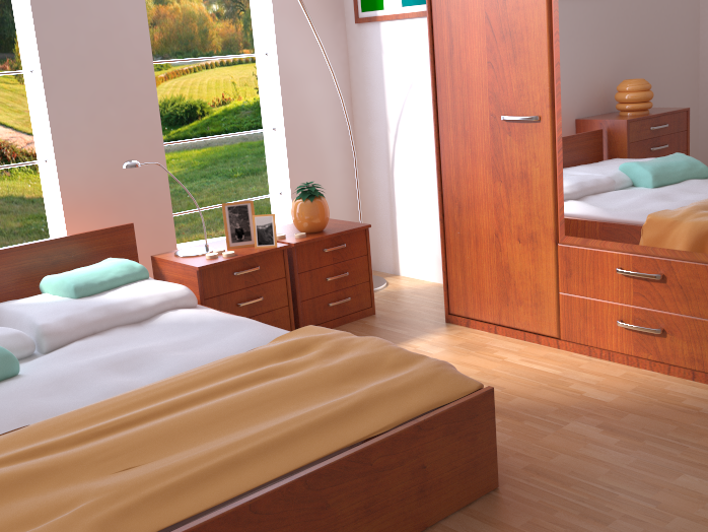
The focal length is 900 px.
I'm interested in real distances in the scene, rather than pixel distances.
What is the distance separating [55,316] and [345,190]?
2093 millimetres

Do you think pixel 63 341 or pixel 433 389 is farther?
pixel 63 341

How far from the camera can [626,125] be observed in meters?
3.07

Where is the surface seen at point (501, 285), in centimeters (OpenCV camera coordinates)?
(61, 8, 368)

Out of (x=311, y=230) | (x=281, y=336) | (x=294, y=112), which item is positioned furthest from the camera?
(x=294, y=112)

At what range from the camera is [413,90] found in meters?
4.47

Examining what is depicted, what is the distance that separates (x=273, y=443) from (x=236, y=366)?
53cm

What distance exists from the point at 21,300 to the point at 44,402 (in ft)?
3.12

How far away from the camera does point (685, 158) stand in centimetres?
293

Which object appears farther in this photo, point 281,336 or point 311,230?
point 311,230

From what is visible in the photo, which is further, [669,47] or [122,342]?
[122,342]

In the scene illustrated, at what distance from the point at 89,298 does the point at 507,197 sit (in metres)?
1.63

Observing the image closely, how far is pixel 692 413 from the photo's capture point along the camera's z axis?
9.29 ft

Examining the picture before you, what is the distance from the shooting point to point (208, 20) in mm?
6141

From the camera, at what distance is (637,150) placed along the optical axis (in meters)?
3.06

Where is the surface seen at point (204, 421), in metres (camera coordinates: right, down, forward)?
(-0.37, 0.39, 2.26)

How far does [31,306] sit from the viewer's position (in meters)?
3.29

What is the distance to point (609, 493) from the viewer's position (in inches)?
94.2

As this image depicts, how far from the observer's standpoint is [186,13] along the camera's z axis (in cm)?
608

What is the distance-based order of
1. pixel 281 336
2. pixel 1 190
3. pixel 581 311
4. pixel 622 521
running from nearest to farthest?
1. pixel 622 521
2. pixel 281 336
3. pixel 581 311
4. pixel 1 190

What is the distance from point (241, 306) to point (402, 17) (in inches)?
66.9

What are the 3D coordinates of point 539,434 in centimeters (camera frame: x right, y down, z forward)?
(58, 52, 279)

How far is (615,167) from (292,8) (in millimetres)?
2066
